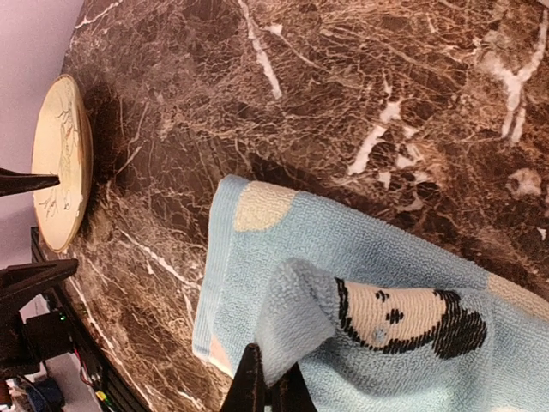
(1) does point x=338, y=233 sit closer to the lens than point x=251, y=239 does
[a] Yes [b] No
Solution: a
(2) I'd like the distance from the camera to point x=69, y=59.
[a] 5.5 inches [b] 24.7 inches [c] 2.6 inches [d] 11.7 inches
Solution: d
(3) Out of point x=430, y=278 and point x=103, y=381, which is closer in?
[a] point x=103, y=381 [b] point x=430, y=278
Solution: b
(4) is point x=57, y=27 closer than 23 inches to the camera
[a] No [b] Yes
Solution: b
